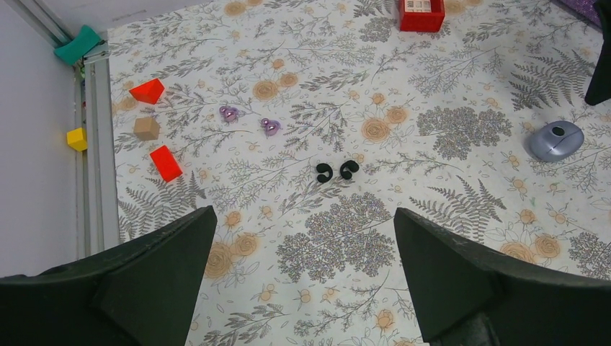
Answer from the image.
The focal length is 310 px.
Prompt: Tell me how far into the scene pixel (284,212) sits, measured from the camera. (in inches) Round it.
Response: 16 in

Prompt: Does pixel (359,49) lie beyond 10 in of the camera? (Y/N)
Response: Y

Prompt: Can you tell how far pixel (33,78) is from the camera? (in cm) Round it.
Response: 48 cm

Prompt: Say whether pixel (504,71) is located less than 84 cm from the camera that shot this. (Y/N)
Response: Y

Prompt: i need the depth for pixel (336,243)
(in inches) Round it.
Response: 15 in

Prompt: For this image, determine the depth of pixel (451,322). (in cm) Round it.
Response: 9 cm

